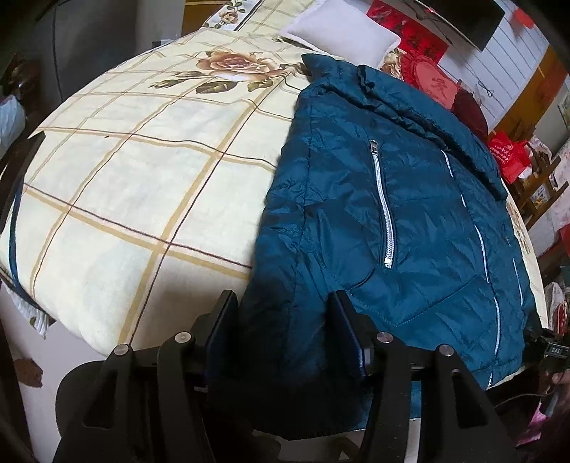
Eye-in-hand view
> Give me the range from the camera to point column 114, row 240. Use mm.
Around 118 millimeters.
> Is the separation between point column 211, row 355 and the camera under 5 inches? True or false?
True
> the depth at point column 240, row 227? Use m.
Approximately 0.148 meters.
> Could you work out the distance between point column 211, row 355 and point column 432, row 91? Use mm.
It comes to 1344 millimeters.
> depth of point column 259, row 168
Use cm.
About 17.9 centimeters from the camera.
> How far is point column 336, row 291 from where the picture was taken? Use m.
It's about 0.111 meters away.
